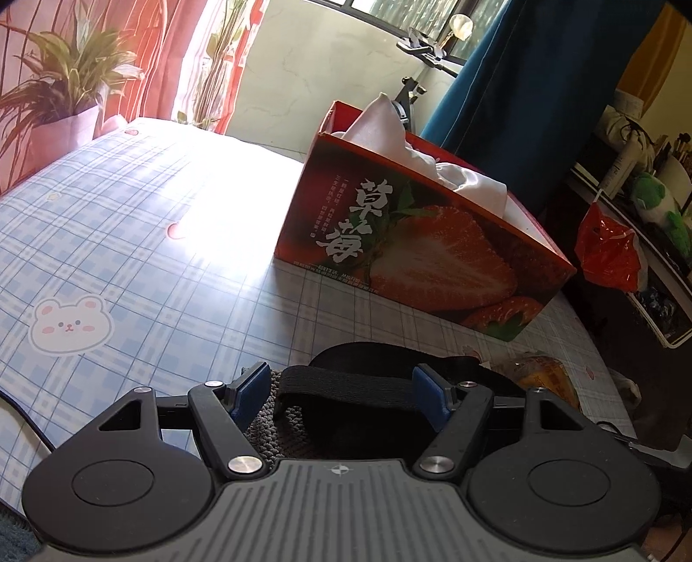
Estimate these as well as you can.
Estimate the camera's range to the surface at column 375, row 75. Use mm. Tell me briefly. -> The camera sees the surface at column 375, row 75 at a depth of 1811 millimetres.
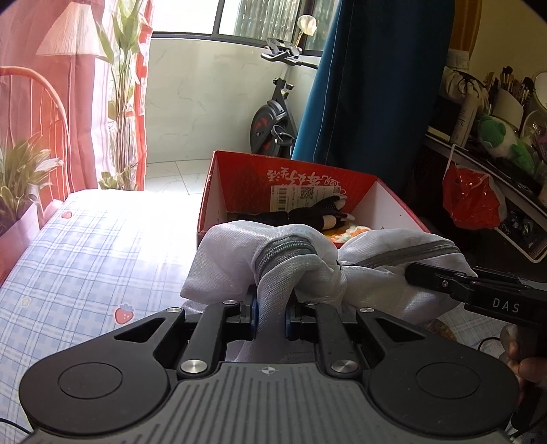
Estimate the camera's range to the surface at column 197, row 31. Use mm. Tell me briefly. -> The camera sees the surface at column 197, row 31 at a depth of 1478 millimetres.
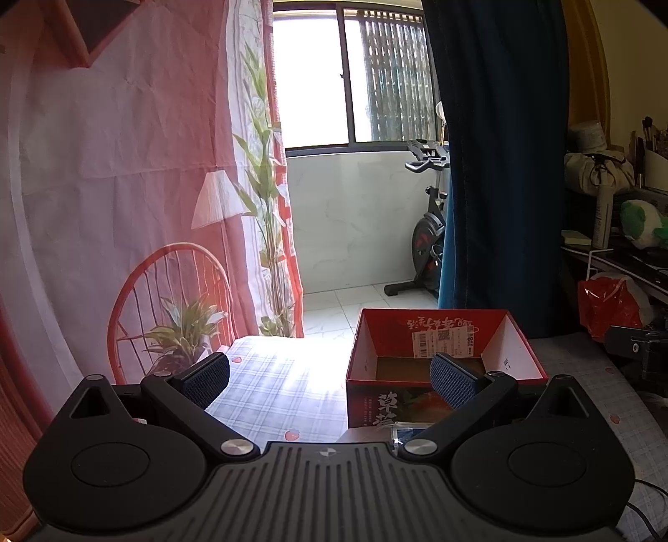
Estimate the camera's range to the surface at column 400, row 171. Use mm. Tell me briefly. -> The camera sees the surface at column 400, row 171 at a depth of 2142 millimetres.
